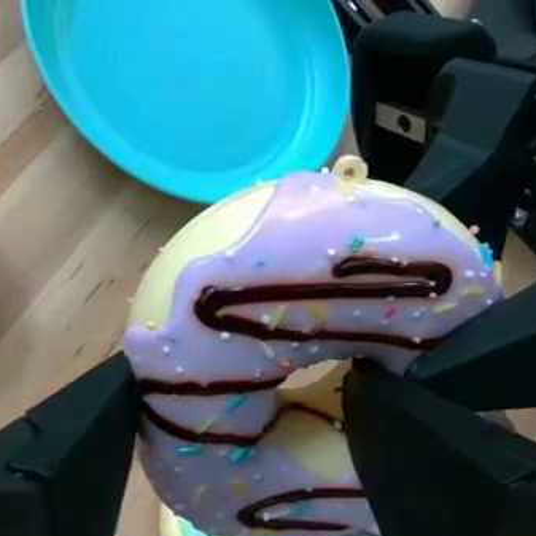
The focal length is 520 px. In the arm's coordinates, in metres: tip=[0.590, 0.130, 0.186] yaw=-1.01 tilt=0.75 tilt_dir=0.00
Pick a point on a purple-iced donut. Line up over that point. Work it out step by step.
Purple-iced donut: at (328, 271)
Where the gripper would land: (251, 380)
Gap right in the picture ~ -0.002 m
Gap up in the picture ~ 0.015 m
Picture right, in the arm's axes = (cos(yaw), sin(yaw)) = (cos(-1.01), sin(-1.01)) = (0.532, -0.847)
Picture up, in the arm's axes = (-sin(yaw), cos(yaw)) = (0.847, 0.532)
Move = gap right * picture right + gap up * picture up = -0.002 * (0.532, -0.847) + 0.015 * (0.847, 0.532) = (0.012, 0.010) m
Target = tip + move = (0.590, 0.130) + (0.012, 0.010) = (0.602, 0.140) m
Distance to move = sqrt(0.012**2 + 0.010**2) = 0.016 m
Lined up already (within 0.02 m)? 0.016 < 0.02, so yes
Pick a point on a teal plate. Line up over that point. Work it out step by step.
Teal plate: at (185, 80)
Where the gripper would land: (251, 380)
Gap right in the picture ~ 0.045 m, after correcting for the viewing angle (in raw pixels, the point is left of the landing spot)
Gap up in the picture ~ 0.185 m
Picture right, in the arm's axes = (cos(yaw), sin(yaw)) = (cos(-1.01), sin(-1.01)) = (0.532, -0.847)
Picture up, in the arm's axes = (-sin(yaw), cos(yaw)) = (0.847, 0.532)
Move = gap right * picture right + gap up * picture up = 0.045 * (0.532, -0.847) + 0.185 * (0.847, 0.532) = (0.181, 0.060) m
Target = tip + move = (0.590, 0.130) + (0.181, 0.060) = (0.771, 0.190) m
Distance to move = sqrt(0.181**2 + 0.060**2) = 0.191 m
Lined up already (within 0.02 m)? 0.191 >= 0.02, so no
